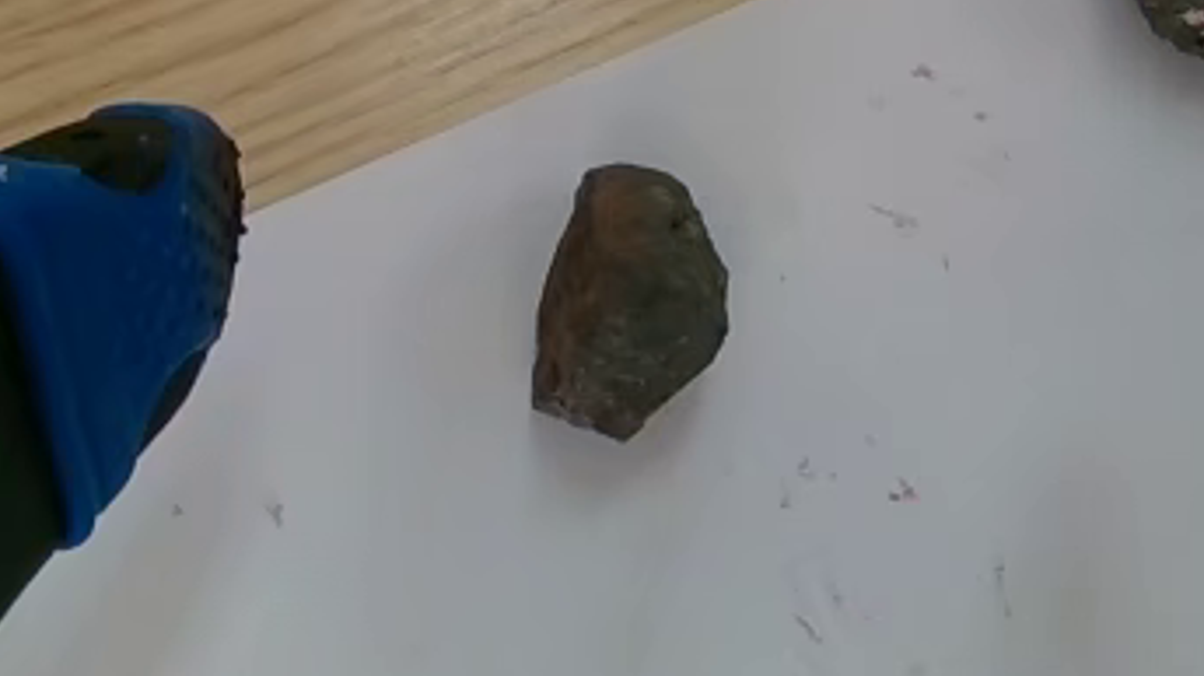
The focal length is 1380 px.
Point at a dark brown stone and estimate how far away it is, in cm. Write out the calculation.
Location: (631, 302)
Edges: (594, 429), (677, 180)
Apparent size = √((677 − 594)² + (429 − 180)²) = 262 px
Real size ≈ 2.7 cm
Distance from the camera = focal length × real size / apparent size = 1380 × 2.7 / 262 = 14.2 cm
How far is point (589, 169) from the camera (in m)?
0.146
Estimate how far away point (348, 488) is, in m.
0.144
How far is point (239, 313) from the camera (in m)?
0.147
